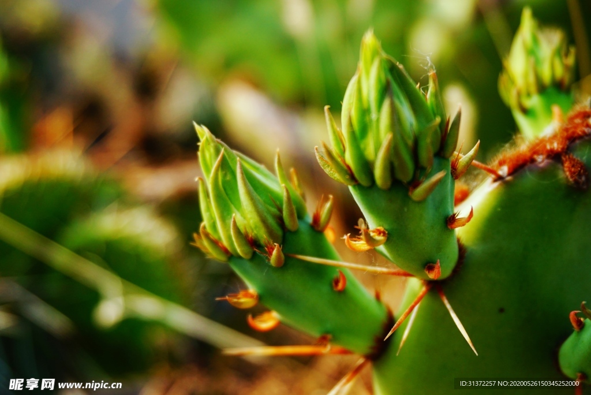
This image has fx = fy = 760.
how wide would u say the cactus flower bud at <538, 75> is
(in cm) 1.4
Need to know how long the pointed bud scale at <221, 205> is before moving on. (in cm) 1.5
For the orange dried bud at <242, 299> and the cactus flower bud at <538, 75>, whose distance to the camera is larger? cactus flower bud
